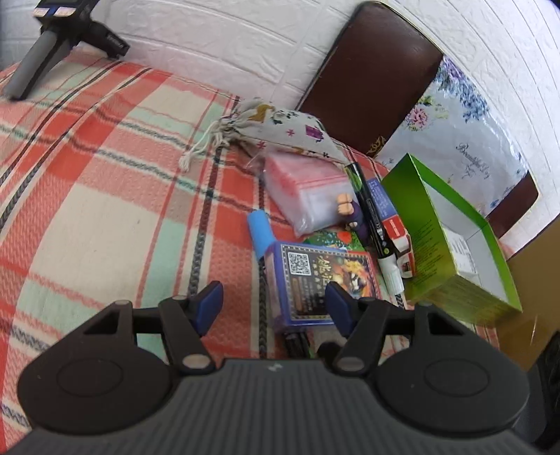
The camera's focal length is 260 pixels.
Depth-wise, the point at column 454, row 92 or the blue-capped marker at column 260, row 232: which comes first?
It's the blue-capped marker at column 260, row 232.
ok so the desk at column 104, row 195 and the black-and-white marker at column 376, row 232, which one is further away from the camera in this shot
My answer is the black-and-white marker.
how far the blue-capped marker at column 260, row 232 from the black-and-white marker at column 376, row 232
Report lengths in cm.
Just about 11.1 centimeters.
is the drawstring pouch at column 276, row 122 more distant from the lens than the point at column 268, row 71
No
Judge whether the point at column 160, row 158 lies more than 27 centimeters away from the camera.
No
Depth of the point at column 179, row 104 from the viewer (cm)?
That's 27.7 centimeters.
